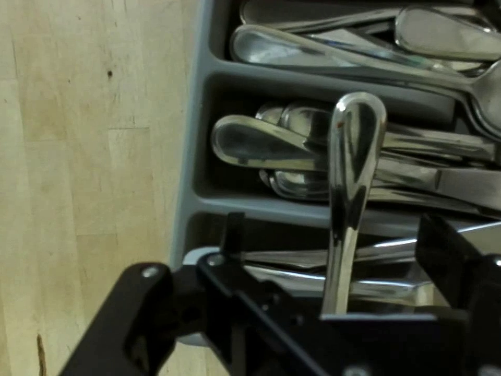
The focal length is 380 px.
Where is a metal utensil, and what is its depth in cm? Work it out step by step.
Position in the image: (357, 126)
Edge pixels: (323, 286), (364, 92)
Apparent size = √((364 − 323)² + (286 − 92)²) = 198 px
True size ≈ 9.1 cm
Depth = focal length × true size / apparent size = 380 × 9.1 / 198 = 17.5 cm
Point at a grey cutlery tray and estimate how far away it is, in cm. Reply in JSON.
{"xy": [223, 188], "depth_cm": 19.8}
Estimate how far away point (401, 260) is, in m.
0.179
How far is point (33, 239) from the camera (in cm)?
22.2
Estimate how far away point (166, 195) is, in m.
0.222
